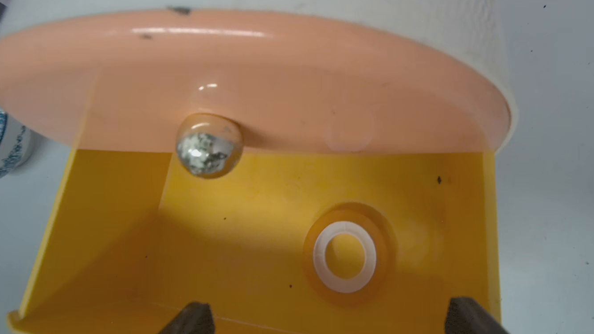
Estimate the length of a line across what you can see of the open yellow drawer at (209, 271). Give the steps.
True span ≈ 22.1 cm
Opposite edges: (32, 270), (498, 274)
Apparent span = √((498 − 32)² + (274 − 270)²) = 466 px
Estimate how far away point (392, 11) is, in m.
0.069
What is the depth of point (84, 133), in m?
0.129
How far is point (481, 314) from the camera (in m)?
0.082
